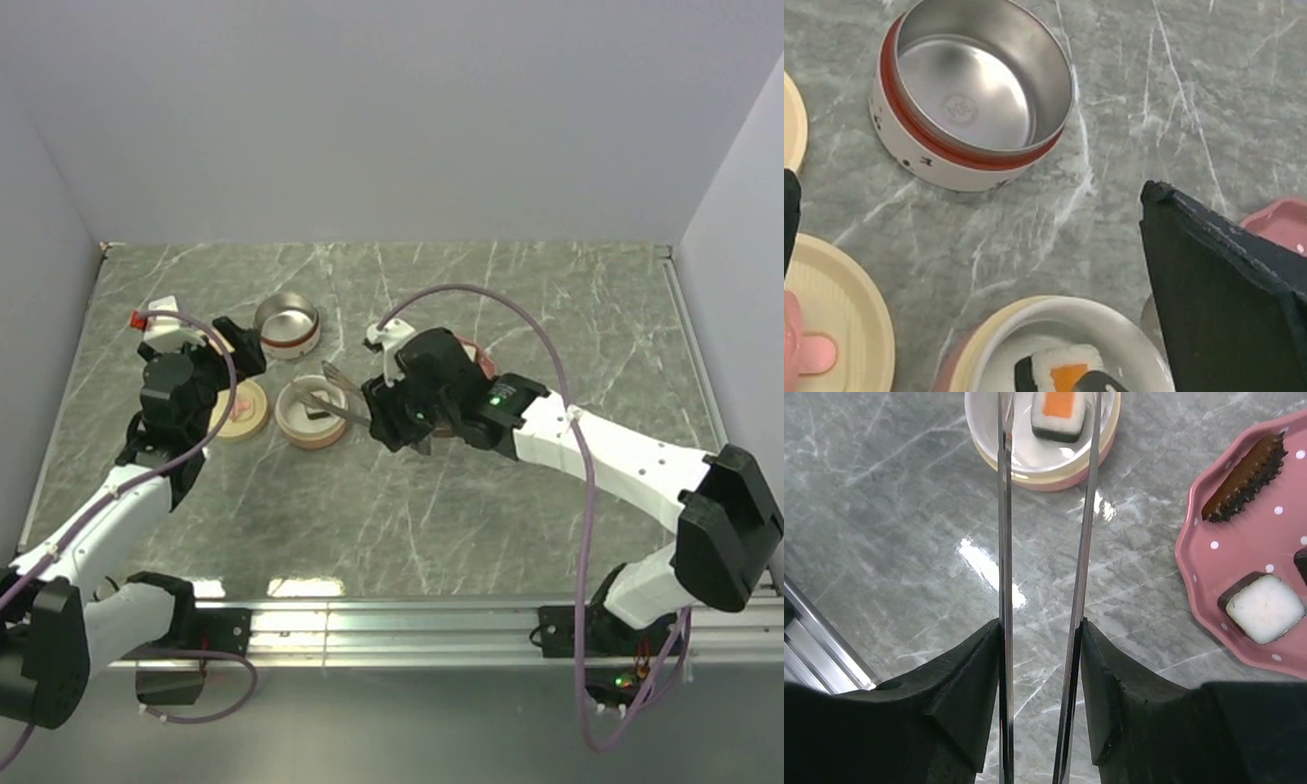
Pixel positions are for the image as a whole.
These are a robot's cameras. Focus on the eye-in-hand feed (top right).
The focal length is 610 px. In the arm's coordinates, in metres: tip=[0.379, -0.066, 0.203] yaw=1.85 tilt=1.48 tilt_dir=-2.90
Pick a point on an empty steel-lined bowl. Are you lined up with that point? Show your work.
Empty steel-lined bowl: at (976, 87)
Where the gripper would land if lowered straight down: (835, 344)
Offset right in the image ≈ 0.066 m
Offset up in the image ≈ 0.168 m
Image right, in the arm's axes = (cos(yaw), sin(yaw)) = (cos(1.85), sin(1.85)) = (-0.276, 0.961)
Image up, in the arm's axes = (-sin(yaw), cos(yaw)) = (-0.961, -0.276)
Move = offset right × image right + offset up × image up = 0.066 × (-0.276, 0.961) + 0.168 × (-0.961, -0.276) = (-0.180, 0.017) m
Target = tip + move = (0.379, -0.066) + (-0.180, 0.017) = (0.199, -0.049) m
Distance to move = √((-0.180)² + 0.017²) = 0.181 m
Lined up (within 0.02 m)? 0.181 ≥ 0.02, so no
